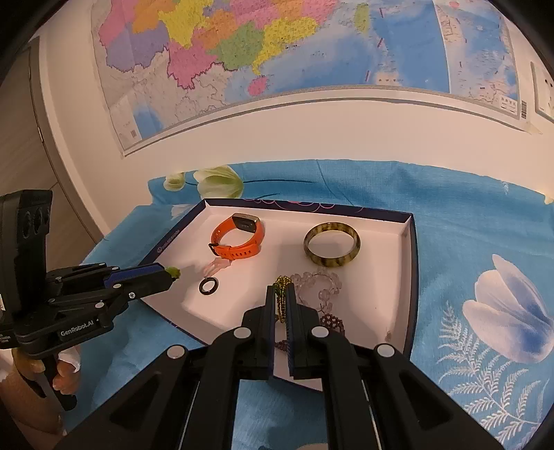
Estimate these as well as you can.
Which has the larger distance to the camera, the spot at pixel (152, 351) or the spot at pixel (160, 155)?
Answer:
spot at pixel (160, 155)
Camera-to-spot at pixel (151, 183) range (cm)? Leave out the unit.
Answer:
49.1
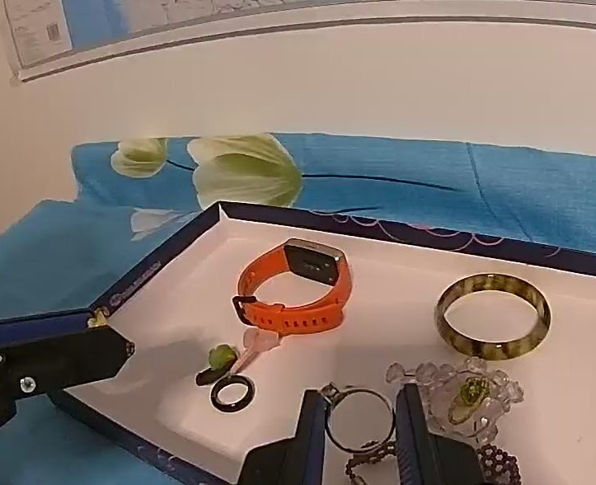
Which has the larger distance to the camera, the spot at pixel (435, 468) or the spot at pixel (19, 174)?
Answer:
spot at pixel (19, 174)
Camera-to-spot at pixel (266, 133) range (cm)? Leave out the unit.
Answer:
44.2
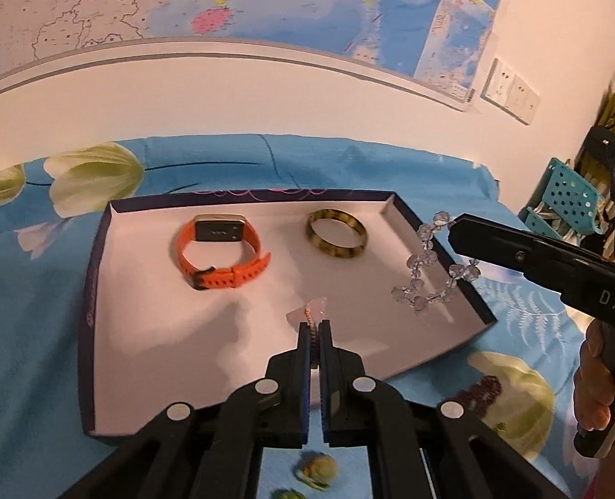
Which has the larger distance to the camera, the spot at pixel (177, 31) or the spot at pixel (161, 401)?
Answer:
spot at pixel (177, 31)
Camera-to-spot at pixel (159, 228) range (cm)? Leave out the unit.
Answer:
22.3
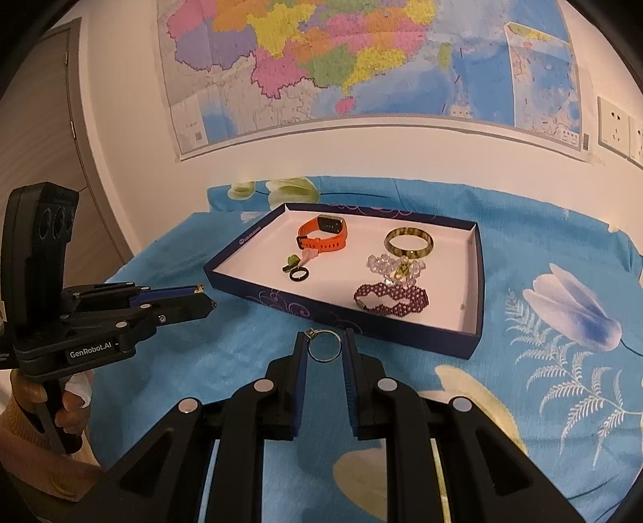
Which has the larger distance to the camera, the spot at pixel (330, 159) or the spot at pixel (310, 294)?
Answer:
spot at pixel (330, 159)
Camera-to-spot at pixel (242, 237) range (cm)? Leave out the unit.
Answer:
32.6
